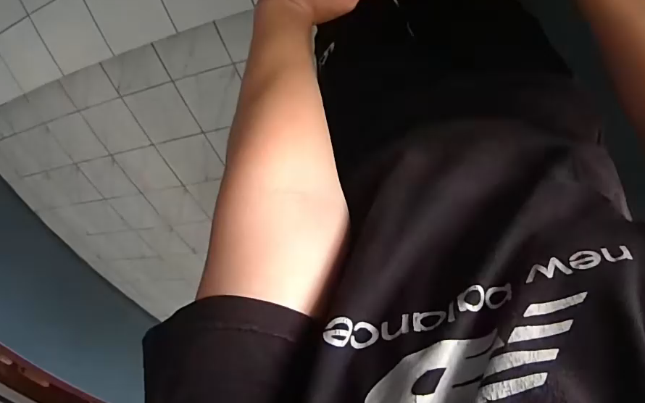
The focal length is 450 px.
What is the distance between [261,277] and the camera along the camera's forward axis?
0.237 metres

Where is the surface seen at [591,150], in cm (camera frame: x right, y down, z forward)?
(29.9, -4.9, 43.2)

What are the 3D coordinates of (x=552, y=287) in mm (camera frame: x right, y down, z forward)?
(114, 48, 205)

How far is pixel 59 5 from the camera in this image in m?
1.238

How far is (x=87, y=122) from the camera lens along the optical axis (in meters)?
1.922

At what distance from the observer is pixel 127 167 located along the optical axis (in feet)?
7.054

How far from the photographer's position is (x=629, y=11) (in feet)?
0.892

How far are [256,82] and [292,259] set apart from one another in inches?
6.05

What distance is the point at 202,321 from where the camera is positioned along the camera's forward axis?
234 mm

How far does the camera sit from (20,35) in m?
1.352

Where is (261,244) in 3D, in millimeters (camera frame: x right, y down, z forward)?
(-34, 24, 245)

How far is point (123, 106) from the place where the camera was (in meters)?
1.838

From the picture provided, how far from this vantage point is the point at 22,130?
197.9 centimetres
